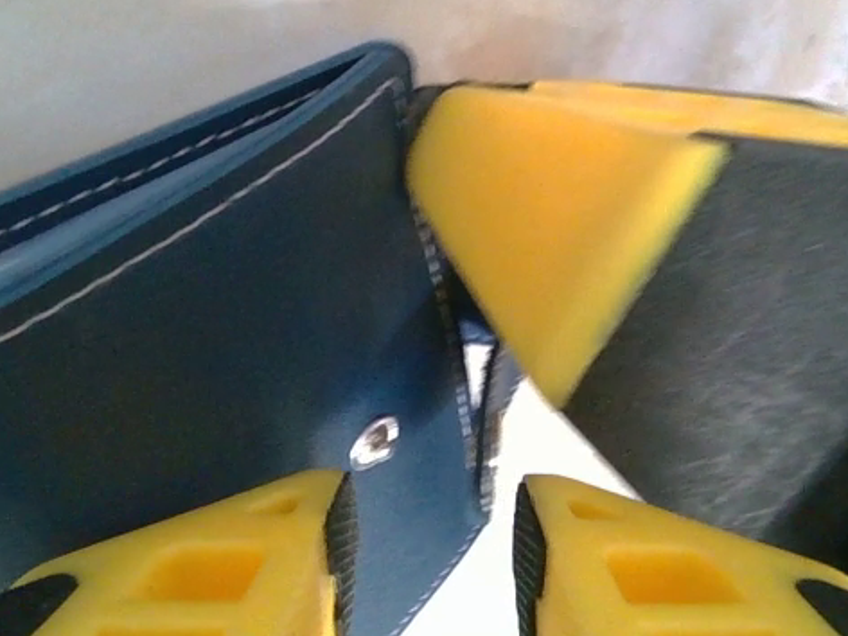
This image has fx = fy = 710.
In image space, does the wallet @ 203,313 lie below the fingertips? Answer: No.
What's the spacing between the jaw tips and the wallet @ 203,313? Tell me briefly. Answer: Close to 1.6 inches.
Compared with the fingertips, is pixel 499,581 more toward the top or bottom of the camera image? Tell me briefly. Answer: Pixel 499,581 is nearer the bottom of the camera image than the fingertips.
